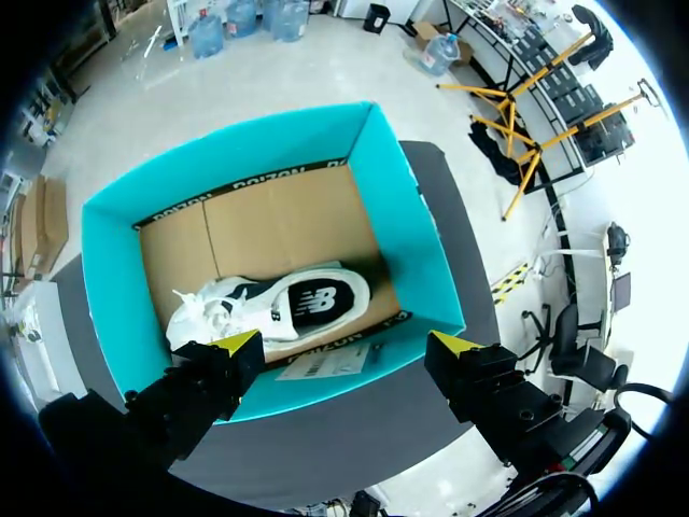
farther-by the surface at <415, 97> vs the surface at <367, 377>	1253 millimeters
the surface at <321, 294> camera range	295 millimeters
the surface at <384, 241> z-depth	343 millimeters
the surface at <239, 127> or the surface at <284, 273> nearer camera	the surface at <239, 127>
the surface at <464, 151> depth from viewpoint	1484 millimeters
